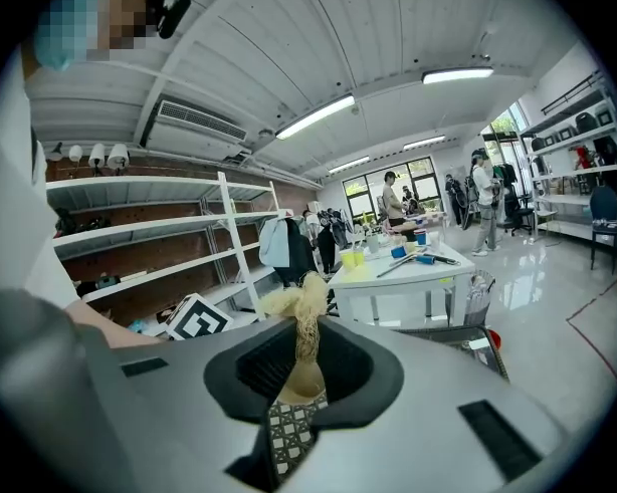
Tell me the distance from the camera to the spot at pixel (315, 150). 3.33 metres
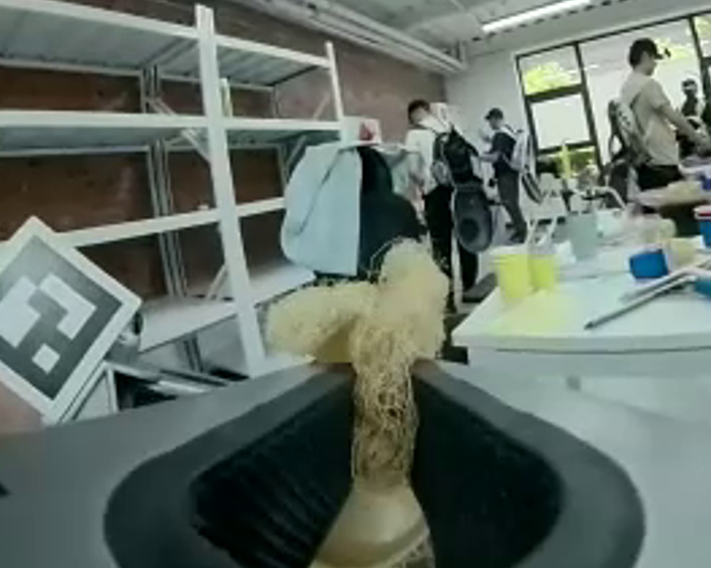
Tell me the distance from the camera to the spot at pixel (501, 369). 0.68 metres
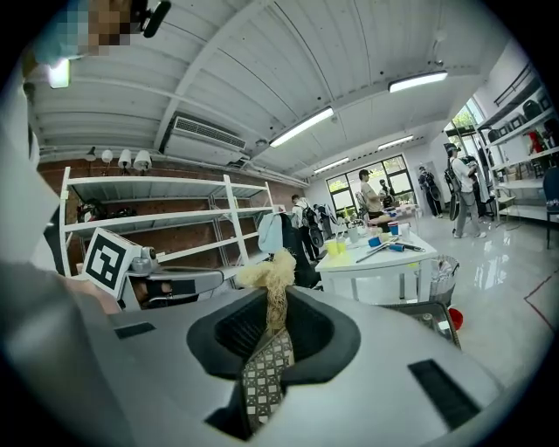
Tell me the distance from the camera to the spot at pixel (235, 261). 2.34 metres
